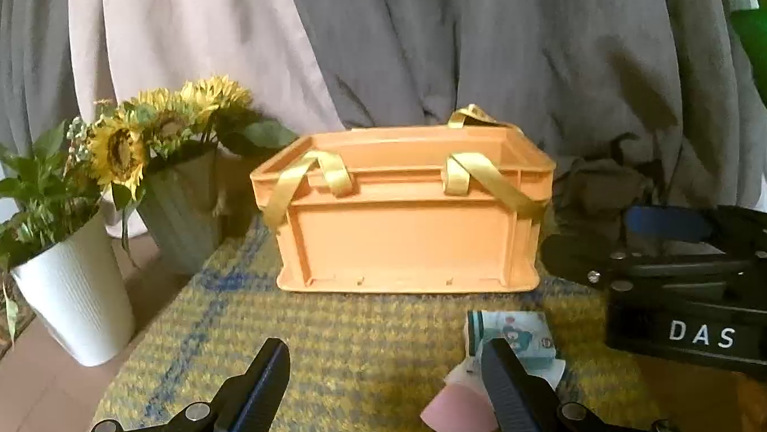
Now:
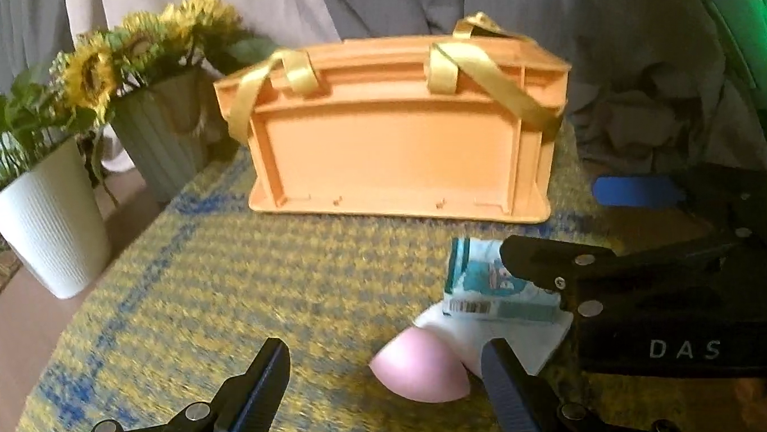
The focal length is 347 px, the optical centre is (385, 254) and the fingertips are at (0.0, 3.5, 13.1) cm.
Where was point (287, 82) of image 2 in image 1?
[324, 182]
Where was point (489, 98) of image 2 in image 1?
[492, 197]
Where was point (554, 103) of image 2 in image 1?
[543, 197]
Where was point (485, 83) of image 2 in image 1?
[490, 186]
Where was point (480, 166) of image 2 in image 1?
[482, 249]
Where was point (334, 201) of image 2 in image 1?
[358, 281]
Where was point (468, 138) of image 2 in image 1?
[473, 227]
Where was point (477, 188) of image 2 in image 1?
[480, 266]
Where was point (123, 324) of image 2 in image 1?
[170, 394]
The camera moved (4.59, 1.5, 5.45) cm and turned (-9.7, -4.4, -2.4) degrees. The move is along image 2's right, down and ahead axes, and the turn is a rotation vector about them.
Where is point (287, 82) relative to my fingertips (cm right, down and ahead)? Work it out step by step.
In image 1: (324, 182)
Lens distortion: too large to triangulate
Depth by eye ≈ 23.2 cm
Right of the camera ≈ -7.4 cm
Down from the camera ≈ -13.0 cm
Offset = (right, down, depth) - fingertips = (-7.4, -13.0, 23.2) - (0.0, 3.5, 13.1) = (-7.4, -16.5, 10.1) cm
Between the fingers? no
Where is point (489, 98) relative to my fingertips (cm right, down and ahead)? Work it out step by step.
In image 1: (492, 197)
Lens distortion: too large to triangulate
Depth by eye ≈ 21.4 cm
Right of the camera ≈ 7.2 cm
Down from the camera ≈ -10.8 cm
Offset = (right, down, depth) - fingertips = (7.2, -10.8, 21.4) - (0.0, 3.5, 13.1) = (7.2, -14.3, 8.3) cm
Between the fingers? no
